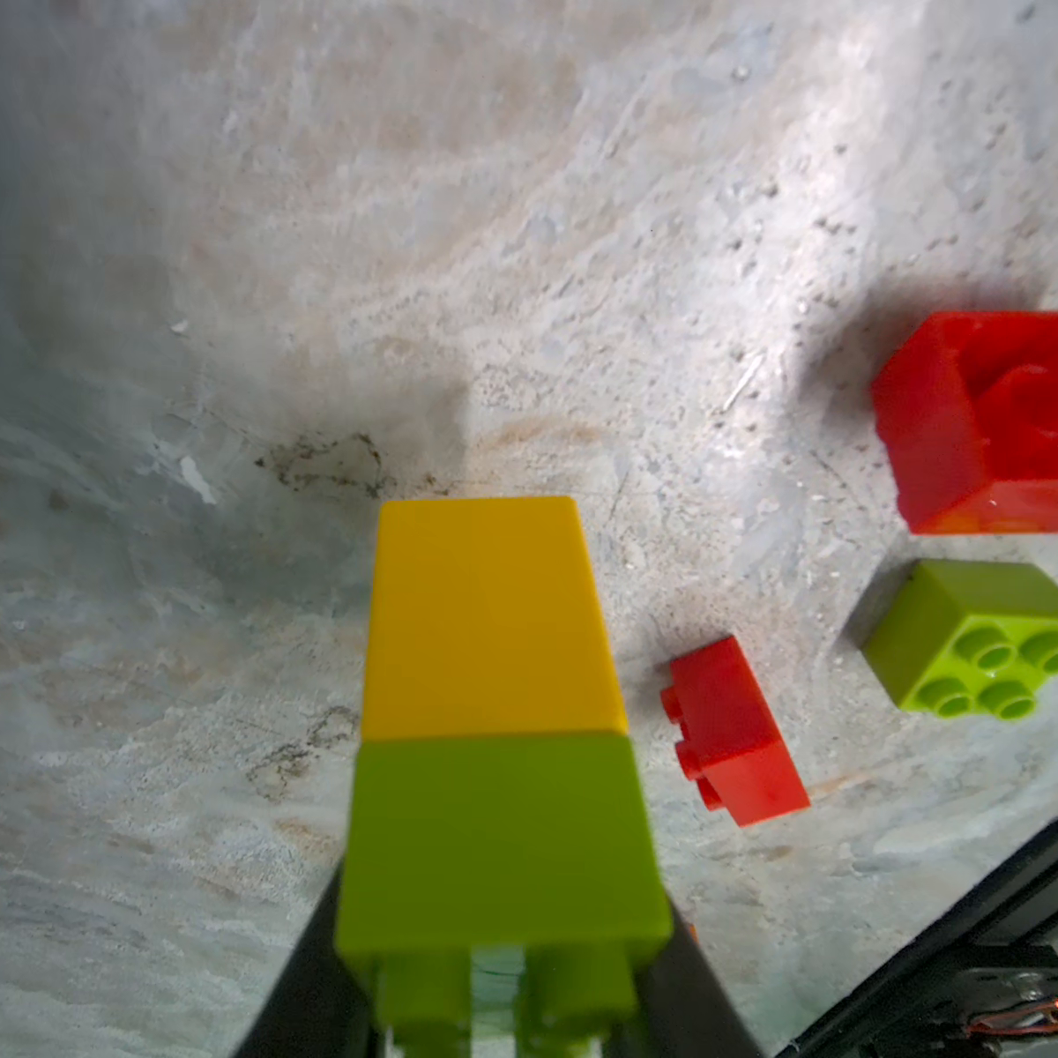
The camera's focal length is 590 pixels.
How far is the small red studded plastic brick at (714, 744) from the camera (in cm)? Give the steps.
Physical size: about 2.4 cm
Opposite edges: (679, 761), (772, 719)
Size in pixels = sqrt((772 - 679)^2 + (761 - 719)^2) = 102 px
Depth = focal length * physical size / size in pixels = 590 * 2.4 / 102 = 13.9 cm
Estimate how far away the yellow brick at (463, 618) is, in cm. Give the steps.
Physical size: about 3.0 cm
Opposite edges: (370, 621), (600, 614)
Size in pixels = sqrt((600 - 370)^2 + (621 - 614)^2) = 230 px
Depth = focal length * physical size / size in pixels = 590 * 3.0 / 230 = 7.7 cm
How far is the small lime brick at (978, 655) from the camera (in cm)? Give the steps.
Physical size: about 3.6 cm
Opposite edges: (976, 711), (982, 562)
Size in pixels = sqrt((982 - 976)^2 + (711 - 562)^2) = 149 px
Depth = focal length * physical size / size in pixels = 590 * 3.6 / 149 = 14.3 cm
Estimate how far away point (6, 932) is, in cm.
26.8
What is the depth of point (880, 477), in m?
0.132
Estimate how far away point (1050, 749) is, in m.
0.202
